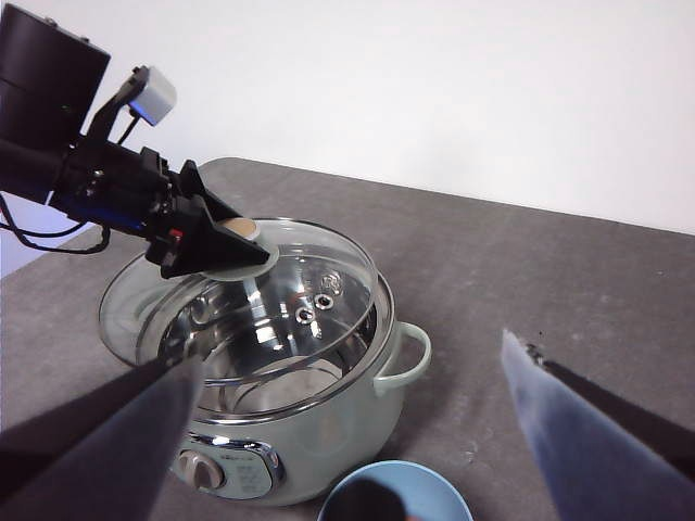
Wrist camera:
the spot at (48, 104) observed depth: 30.1 cm.
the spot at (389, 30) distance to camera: 77.1 cm.
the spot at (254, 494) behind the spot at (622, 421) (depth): 30.0 cm.
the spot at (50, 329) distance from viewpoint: 67.4 cm.
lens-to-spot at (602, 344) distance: 55.6 cm.
